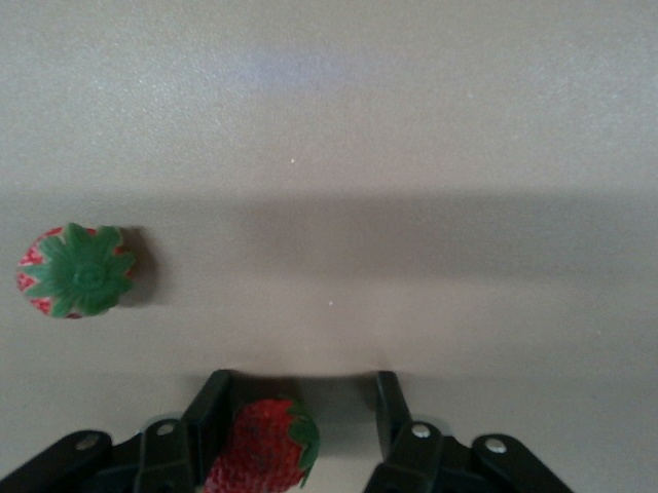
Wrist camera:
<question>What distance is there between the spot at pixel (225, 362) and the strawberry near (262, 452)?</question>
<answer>3.5 cm</answer>
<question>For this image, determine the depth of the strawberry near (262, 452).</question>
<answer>13.2 cm</answer>
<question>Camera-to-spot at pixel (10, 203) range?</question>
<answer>13.9 cm</answer>
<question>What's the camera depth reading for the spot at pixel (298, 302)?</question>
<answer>14.3 cm</answer>
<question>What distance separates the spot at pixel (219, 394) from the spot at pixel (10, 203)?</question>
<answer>10.0 cm</answer>
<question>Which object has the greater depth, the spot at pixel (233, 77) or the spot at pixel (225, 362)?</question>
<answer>The spot at pixel (225, 362)</answer>
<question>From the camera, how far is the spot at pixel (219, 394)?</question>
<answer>13.9 cm</answer>
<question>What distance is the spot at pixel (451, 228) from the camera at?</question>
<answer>13.5 cm</answer>
